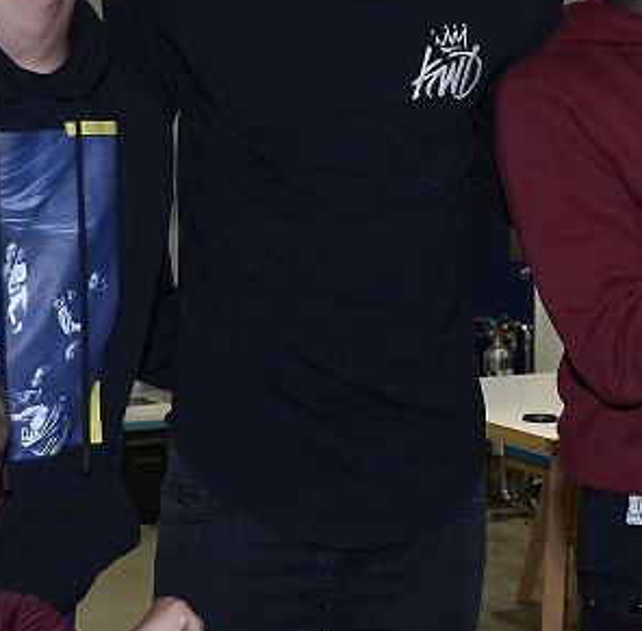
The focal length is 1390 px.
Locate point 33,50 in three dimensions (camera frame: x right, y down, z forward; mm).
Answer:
(-290, -267, 1409)

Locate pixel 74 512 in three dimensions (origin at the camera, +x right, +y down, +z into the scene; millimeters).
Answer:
(-257, 206, 1450)

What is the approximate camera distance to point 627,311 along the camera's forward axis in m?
1.43

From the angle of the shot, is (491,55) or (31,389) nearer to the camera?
(31,389)

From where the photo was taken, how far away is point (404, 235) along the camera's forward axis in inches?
63.0

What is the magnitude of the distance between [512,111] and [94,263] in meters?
0.48

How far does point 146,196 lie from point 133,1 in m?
0.29

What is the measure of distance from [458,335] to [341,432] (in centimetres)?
20

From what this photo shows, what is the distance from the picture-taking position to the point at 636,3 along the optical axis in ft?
5.19

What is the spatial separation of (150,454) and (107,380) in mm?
4168

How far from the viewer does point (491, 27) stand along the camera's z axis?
166cm

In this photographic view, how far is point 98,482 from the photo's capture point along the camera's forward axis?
1485 millimetres

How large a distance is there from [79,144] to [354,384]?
0.41 metres

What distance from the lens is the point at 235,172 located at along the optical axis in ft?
5.28

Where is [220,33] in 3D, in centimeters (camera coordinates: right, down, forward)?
(-12, -32, 159)

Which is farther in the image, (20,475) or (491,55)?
(491,55)

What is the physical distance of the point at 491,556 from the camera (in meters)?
5.34

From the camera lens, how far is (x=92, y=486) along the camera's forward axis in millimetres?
1477

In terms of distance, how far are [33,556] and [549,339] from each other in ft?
18.5

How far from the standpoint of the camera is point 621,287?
1447 millimetres
